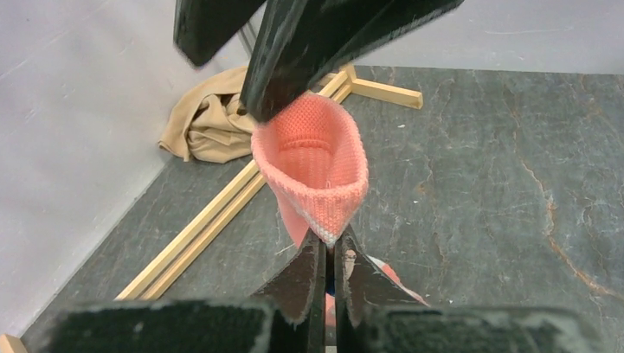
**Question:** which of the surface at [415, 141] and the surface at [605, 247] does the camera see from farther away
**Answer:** the surface at [415, 141]

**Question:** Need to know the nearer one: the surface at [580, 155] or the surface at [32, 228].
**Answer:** the surface at [580, 155]

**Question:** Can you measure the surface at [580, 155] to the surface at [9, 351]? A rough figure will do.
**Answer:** about 74 centimeters

